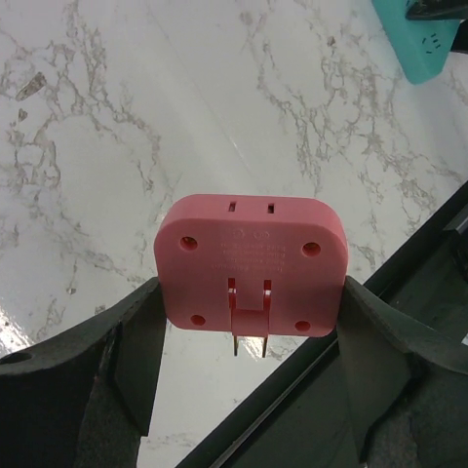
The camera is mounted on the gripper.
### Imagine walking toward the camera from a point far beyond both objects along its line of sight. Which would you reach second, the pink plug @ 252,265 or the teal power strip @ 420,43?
The pink plug.

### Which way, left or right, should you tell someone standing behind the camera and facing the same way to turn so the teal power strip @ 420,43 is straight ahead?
Right.

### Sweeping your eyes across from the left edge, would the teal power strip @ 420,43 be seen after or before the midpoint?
After.

